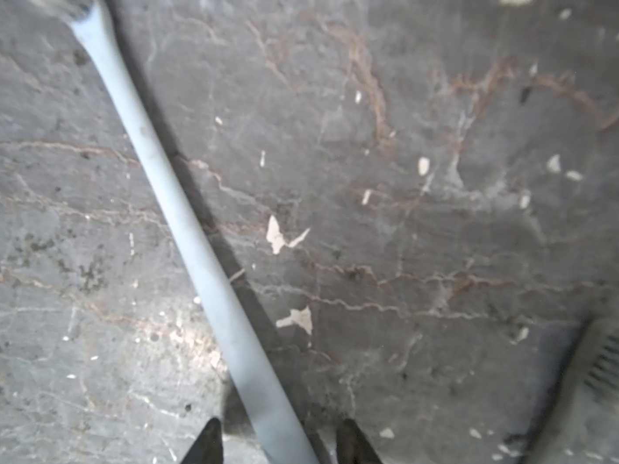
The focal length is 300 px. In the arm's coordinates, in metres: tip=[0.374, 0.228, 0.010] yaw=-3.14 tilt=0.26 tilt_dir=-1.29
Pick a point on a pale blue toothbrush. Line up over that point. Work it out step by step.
Pale blue toothbrush: at (198, 255)
Where the gripper would land: (286, 432)
Error right in the image ≈ -0.025 m
Error up in the image ≈ 0.054 m
Image right, in the arm's axes = (cos(yaw), sin(yaw)) = (cos(-3.14), sin(-3.14)) = (-1.000, -0.002)
Image up, in the arm's axes = (-sin(yaw), cos(yaw)) = (0.002, -1.000)
Move = error right * image right + error up * image up = -0.025 * (-1.000, -0.002) + 0.054 * (0.002, -1.000) = (0.025, -0.054) m
Goal = tip + move = (0.374, 0.228) + (0.025, -0.054) = (0.399, 0.174) m
Distance to move = sqrt(0.025^2 + (-0.054)^2) = 0.060 m
Lined up before moving (within 0.02 m)? 0.060 >= 0.02, so no
